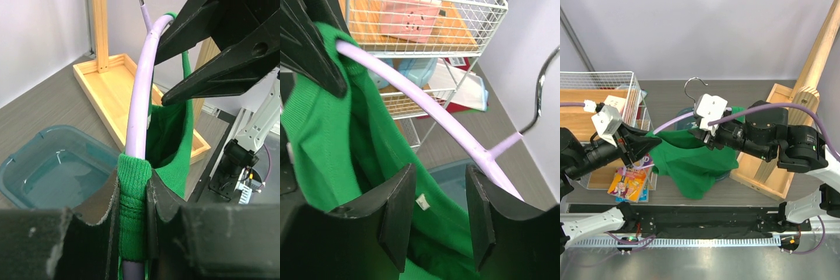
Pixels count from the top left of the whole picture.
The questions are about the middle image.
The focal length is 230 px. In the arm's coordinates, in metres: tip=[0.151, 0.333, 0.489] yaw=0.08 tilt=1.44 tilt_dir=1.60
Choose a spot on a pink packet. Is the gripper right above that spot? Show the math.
Pink packet: at (408, 12)
Spot straight below the gripper: (439, 167)
Error right in the image ≈ -0.032 m
Error up in the image ≈ 0.189 m
Image right, in the arm's axes = (cos(yaw), sin(yaw)) = (cos(0.08), sin(0.08)) = (0.997, 0.080)
Image up, in the arm's axes = (-sin(yaw), cos(yaw)) = (-0.080, 0.997)
Move = error right × image right + error up × image up = -0.032 × (0.997, 0.080) + 0.189 × (-0.080, 0.997) = (-0.047, 0.186) m
Target = tip + move = (0.151, 0.333) + (-0.047, 0.186) = (0.104, 0.519) m
Length of the move = √((-0.047)² + 0.186²) = 0.192 m
Lined up (within 0.02 m)? 0.192 ≥ 0.02, so no
